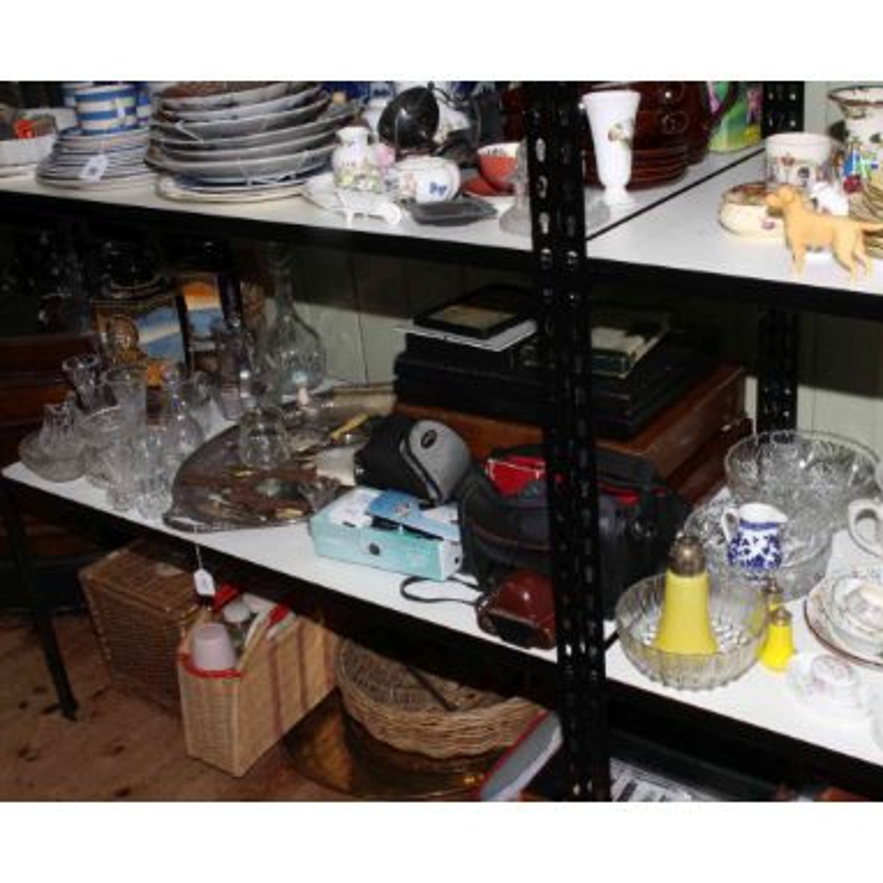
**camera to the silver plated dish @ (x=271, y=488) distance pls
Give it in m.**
That's 2.903 m.

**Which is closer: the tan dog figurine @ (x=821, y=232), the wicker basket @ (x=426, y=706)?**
That's the tan dog figurine.

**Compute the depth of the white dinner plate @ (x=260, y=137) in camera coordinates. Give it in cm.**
The depth is 257.5 cm.

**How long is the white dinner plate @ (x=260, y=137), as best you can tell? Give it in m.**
It's about 0.288 m long.

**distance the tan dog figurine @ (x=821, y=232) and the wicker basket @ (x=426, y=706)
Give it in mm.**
They're about 1317 mm apart.

